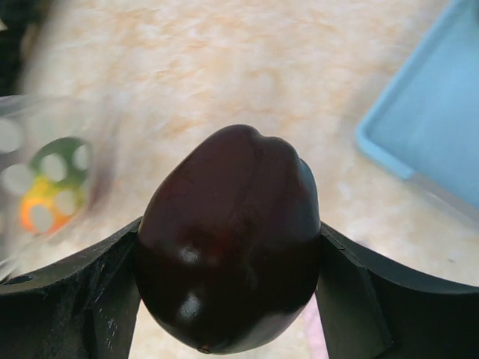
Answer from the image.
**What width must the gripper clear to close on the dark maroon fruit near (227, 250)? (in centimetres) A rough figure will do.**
7

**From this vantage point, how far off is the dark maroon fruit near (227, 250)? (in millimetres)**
89

